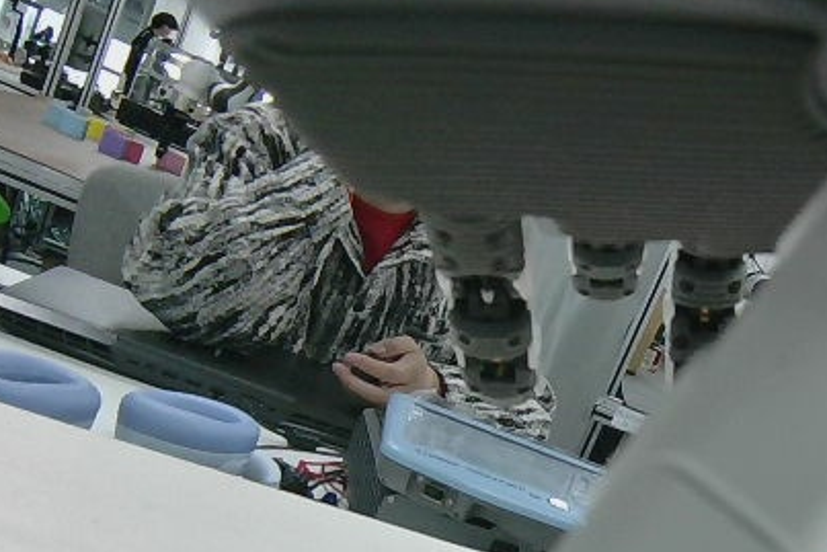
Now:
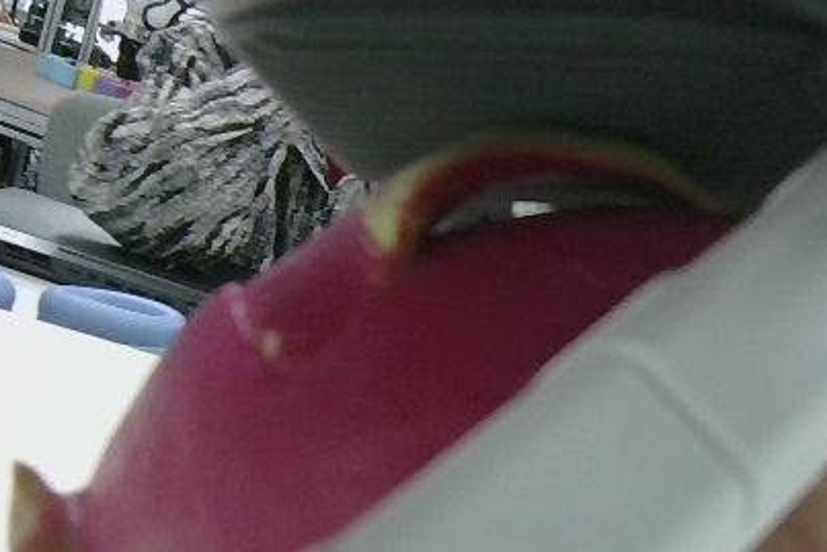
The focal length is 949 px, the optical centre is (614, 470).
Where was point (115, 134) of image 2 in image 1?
[173, 226]
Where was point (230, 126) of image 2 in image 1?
[284, 221]
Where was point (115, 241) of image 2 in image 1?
[166, 327]
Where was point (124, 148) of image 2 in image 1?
[179, 239]
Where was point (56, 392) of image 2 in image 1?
[207, 546]
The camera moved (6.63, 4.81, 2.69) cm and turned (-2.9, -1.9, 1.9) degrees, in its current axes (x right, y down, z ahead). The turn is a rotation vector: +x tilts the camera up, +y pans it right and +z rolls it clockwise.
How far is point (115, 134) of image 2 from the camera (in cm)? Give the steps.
Same point in image 1: (173, 226)
Lens distortion: small
Without the rotation = (173, 226) rotated by (2.9, 1.9, -1.9) degrees = (196, 192)
Disparity in x = 196 - 115 = 81 px
Pixels from centre = 196 - 614 = -418 px
Depth = (focal length * move right - pixels from centre * move ahead) / disparity = (949 * 6.63 - (-418) * 2.69) / 81 = (6291.87 - (-1124.42)) / 81 = 7416.29 / 81 = 91.6 cm
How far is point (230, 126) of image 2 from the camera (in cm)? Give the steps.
Same point in image 1: (284, 221)
Lens distortion: small
Without the rotation = (284, 221) rotated by (2.9, 1.9, -1.9) degrees = (306, 183)
Disparity in x = 306 - 230 = 76 px
Pixels from centre = 306 - 614 = -308 px
Depth = (focal length * move right - pixels from centre * move ahead) / disparity = (949 * 6.63 - (-308) * 2.69) / 76 = (6291.87 - (-828.52)) / 76 = 7120.39 / 76 = 93.7 cm
